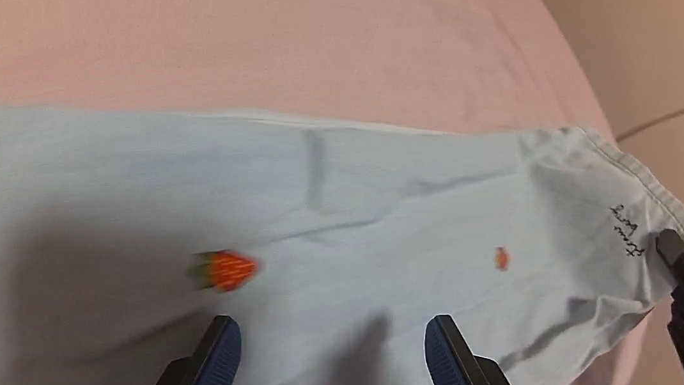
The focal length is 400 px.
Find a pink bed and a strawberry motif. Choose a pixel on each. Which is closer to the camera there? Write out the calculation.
Pink bed: pixel (213, 7), depth ≈ 18.7 cm
Strawberry motif: pixel (225, 271), depth ≈ 14.1 cm
Comparison: 14.1 < 18.7
Closer to the camera: strawberry motif
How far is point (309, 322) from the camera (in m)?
0.15
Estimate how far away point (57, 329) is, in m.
0.10
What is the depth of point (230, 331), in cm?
11.2
